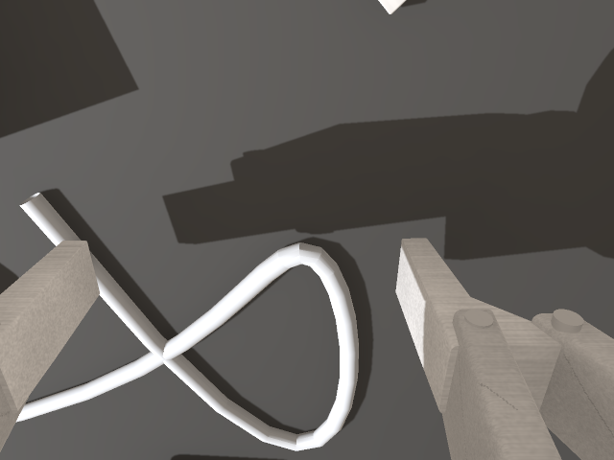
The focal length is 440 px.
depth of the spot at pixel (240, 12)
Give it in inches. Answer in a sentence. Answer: From the viewpoint of this photo, the spot at pixel (240, 12) is 3.7 inches away.
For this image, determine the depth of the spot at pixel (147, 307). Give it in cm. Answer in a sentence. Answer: The camera sees the spot at pixel (147, 307) at a depth of 14.4 centimetres.
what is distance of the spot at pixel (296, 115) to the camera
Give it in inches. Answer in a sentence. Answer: The camera sees the spot at pixel (296, 115) at a depth of 4.1 inches.
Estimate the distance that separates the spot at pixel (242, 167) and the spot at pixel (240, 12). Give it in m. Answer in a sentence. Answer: As the crow flies, the spot at pixel (242, 167) to the spot at pixel (240, 12) is 0.036 metres.
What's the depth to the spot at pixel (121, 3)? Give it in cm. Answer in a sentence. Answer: Relative to the camera, the spot at pixel (121, 3) sits at a depth of 9.3 centimetres.
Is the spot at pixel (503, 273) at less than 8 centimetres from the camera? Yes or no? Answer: No
